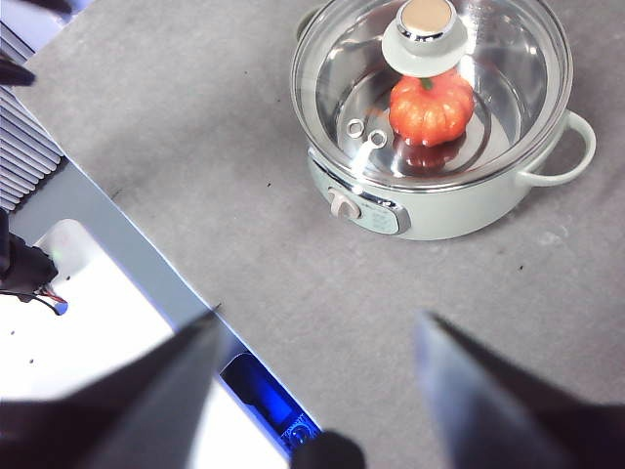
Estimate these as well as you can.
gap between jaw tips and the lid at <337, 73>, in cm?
Approximately 39 cm.
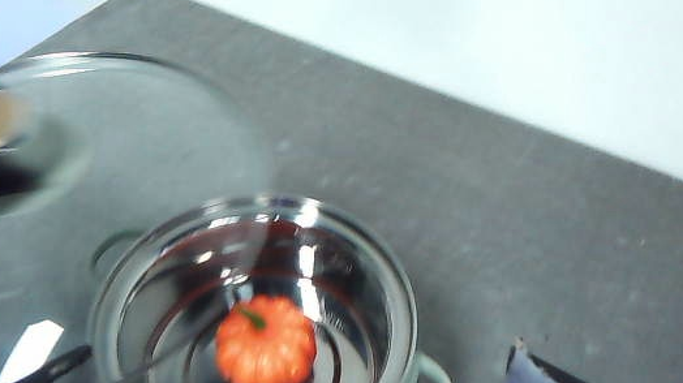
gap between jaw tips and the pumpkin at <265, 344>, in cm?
Approximately 31 cm.
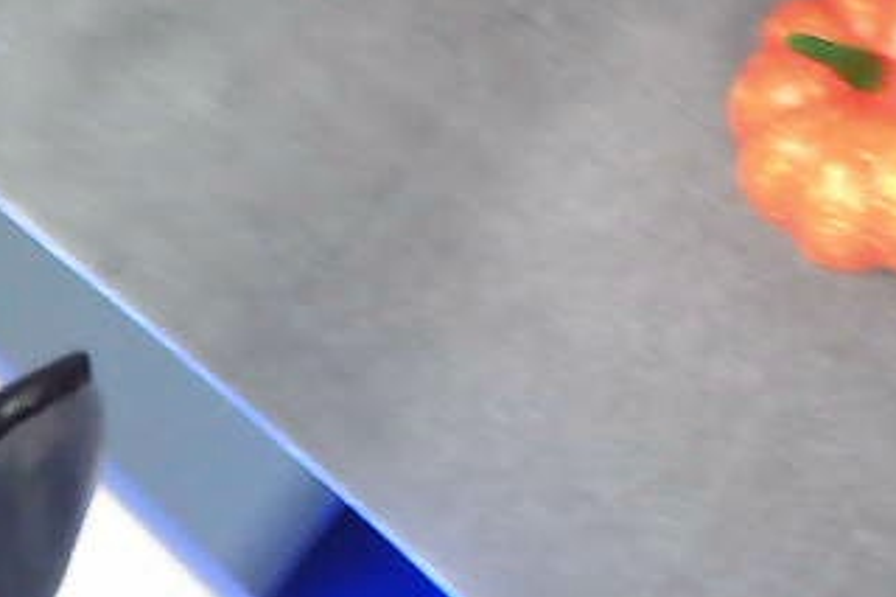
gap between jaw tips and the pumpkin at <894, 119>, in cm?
Approximately 20 cm.
